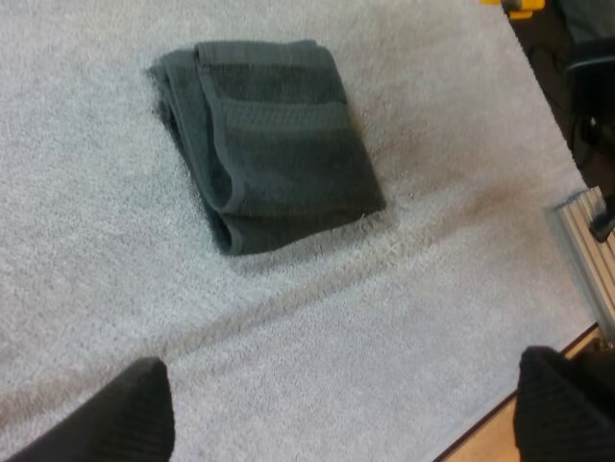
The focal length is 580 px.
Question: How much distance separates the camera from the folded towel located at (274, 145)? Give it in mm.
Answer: Its depth is about 444 mm.

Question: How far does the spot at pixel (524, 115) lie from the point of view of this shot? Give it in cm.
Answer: Maybe 63.9 cm.

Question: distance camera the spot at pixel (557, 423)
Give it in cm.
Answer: Maybe 8.5 cm.

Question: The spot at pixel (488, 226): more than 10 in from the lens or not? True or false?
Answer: True

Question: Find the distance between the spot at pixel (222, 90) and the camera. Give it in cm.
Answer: 43.0 cm or so.

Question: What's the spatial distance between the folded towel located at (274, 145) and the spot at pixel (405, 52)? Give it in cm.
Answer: Somewhere around 19.8 cm.

